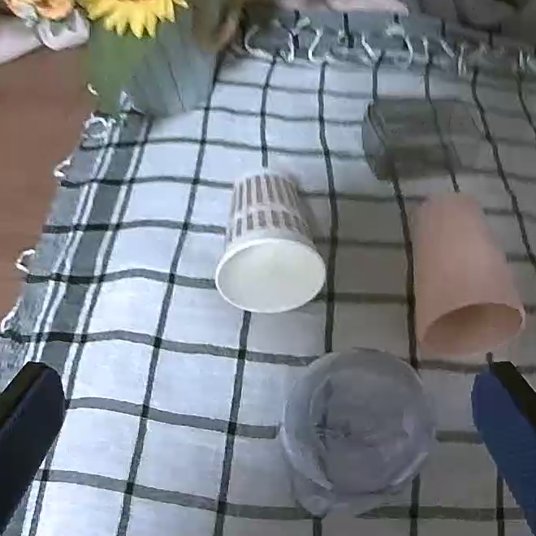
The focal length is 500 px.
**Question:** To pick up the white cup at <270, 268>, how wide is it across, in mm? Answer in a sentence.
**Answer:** The real width of the white cup at <270, 268> is roughly 63 mm.

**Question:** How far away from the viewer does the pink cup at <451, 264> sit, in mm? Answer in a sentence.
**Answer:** The range from the camera to the pink cup at <451, 264> is 311 mm.

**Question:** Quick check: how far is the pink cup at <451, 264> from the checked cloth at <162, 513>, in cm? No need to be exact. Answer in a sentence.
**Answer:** A straight line from the pink cup at <451, 264> to the checked cloth at <162, 513> would be 24 cm long.

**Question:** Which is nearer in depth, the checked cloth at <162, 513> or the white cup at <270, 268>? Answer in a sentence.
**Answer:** Between the white cup at <270, 268> and the checked cloth at <162, 513>, the nearer to the camera turns out to be the checked cloth.

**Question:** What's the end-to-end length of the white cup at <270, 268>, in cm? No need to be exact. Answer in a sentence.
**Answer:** At full length, the white cup at <270, 268> measures close to 10 cm.

